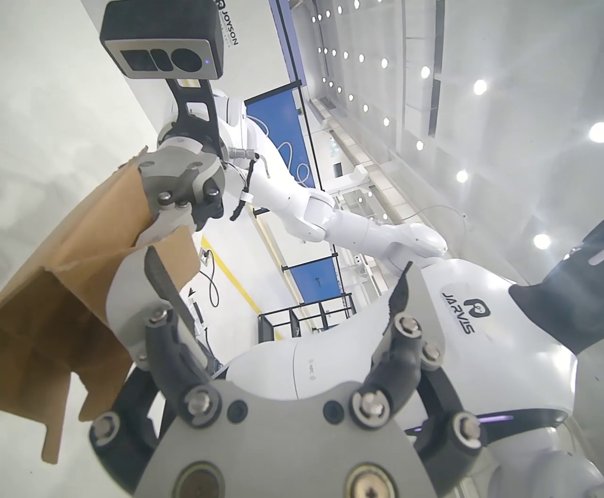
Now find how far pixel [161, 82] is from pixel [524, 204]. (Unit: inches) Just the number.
189.6

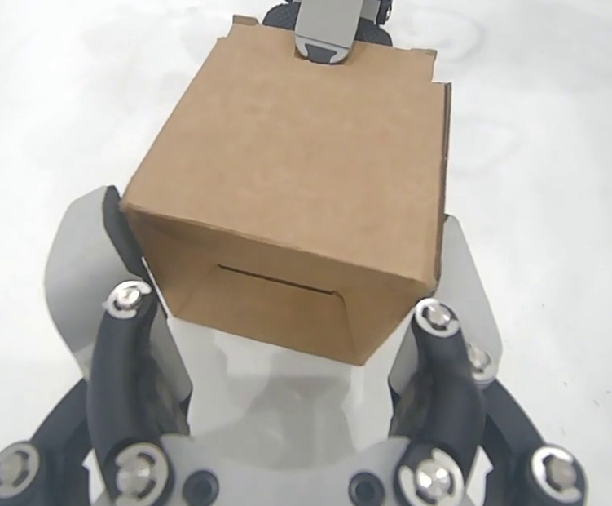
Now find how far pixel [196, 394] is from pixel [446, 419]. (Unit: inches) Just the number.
4.2

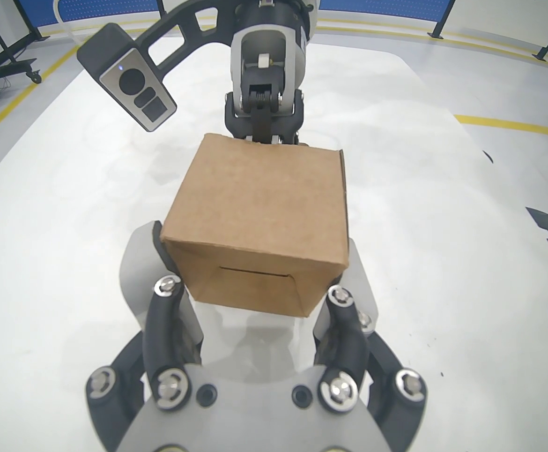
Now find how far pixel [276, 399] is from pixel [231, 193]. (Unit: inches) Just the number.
3.2

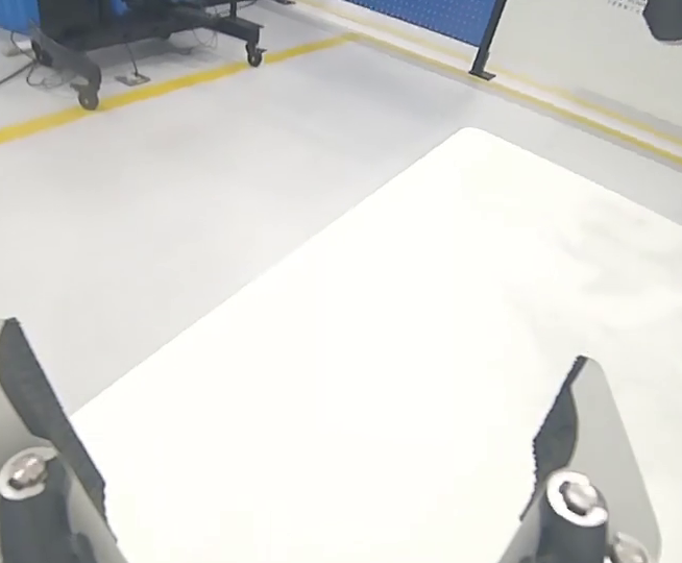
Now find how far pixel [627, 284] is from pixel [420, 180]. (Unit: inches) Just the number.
10.7

